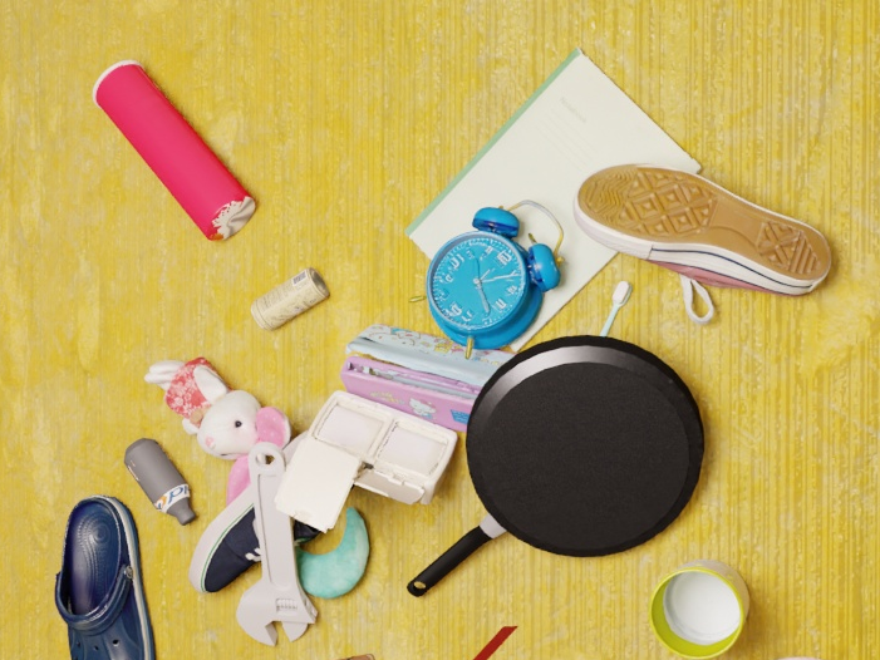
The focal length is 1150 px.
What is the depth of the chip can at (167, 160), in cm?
129.0
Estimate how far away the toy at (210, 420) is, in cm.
126.5
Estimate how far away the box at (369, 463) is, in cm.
112.9
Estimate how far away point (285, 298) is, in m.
1.236
